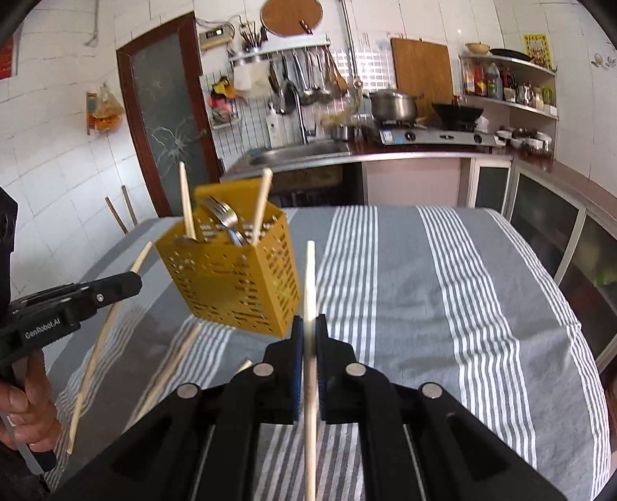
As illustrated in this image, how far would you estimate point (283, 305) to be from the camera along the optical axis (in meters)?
0.275

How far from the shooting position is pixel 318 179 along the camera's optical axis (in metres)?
1.108

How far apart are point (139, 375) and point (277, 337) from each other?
0.656ft

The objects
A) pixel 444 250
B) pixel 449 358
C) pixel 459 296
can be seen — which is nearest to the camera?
pixel 449 358

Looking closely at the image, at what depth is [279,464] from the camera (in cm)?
15.5

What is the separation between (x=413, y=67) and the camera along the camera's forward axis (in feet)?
3.771

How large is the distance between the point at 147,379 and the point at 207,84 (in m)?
1.599

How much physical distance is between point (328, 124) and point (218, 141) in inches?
27.92

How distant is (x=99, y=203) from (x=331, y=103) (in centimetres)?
166.9

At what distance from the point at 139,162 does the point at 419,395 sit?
200.3cm

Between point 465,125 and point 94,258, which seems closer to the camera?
point 465,125

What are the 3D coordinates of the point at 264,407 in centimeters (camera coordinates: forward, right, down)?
(6.6, -1.4, 4.9)

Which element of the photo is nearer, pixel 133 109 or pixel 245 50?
pixel 245 50

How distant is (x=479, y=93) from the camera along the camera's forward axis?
1130 mm

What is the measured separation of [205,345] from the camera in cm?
27.9

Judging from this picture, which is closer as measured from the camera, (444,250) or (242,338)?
(242,338)

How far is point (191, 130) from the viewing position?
53.87 inches

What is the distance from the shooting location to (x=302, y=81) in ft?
3.878

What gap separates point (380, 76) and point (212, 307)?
1.586 m

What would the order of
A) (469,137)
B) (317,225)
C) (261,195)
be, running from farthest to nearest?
(469,137) → (317,225) → (261,195)

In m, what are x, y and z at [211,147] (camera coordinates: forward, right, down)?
(1.438, -0.634, -0.680)

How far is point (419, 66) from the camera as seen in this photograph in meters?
1.141

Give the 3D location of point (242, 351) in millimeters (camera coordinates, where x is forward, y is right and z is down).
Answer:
(269, -78, 119)
